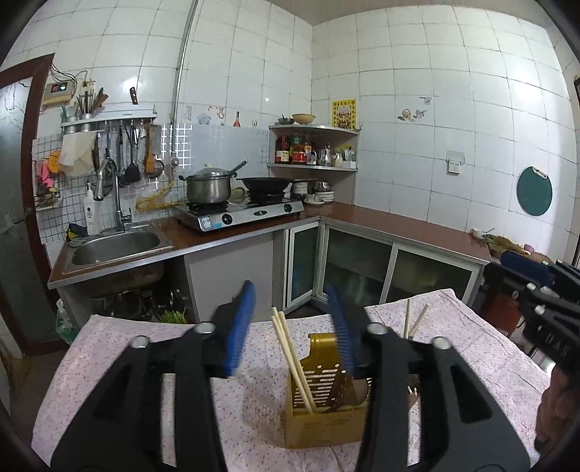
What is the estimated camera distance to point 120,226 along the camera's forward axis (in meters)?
0.955

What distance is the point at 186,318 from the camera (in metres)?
1.013

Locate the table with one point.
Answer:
(108, 358)

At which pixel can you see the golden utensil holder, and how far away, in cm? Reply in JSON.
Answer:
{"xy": [322, 385], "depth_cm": 24.8}

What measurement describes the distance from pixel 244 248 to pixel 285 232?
25.7cm

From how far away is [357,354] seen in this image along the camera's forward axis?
0.221 feet

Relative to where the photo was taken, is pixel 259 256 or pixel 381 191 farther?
pixel 381 191

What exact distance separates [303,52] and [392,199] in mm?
1690

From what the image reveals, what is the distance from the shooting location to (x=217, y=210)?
105.7cm

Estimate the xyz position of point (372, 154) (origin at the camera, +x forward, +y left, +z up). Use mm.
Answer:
(1686, -683, 637)

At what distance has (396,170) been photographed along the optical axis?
158.0cm

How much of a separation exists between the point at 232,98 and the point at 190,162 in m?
0.577

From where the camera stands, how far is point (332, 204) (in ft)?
6.088

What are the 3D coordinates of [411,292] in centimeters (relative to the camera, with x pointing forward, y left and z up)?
(114.4, -71.1, -35.5)

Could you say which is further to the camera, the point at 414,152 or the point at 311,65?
the point at 311,65

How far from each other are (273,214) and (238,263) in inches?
13.14

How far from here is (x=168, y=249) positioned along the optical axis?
0.803m

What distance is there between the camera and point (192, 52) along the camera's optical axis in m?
1.039

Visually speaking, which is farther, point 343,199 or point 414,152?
point 343,199
